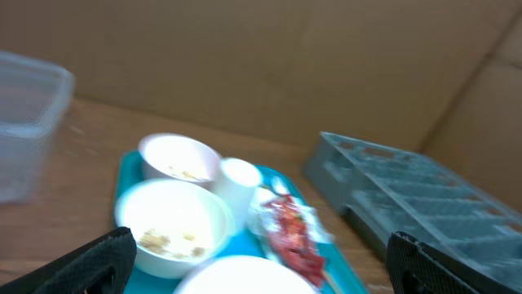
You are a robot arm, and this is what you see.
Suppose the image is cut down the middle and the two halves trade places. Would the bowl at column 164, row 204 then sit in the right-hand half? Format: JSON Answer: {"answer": "yes"}
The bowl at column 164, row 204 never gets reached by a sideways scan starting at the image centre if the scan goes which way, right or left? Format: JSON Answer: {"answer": "right"}
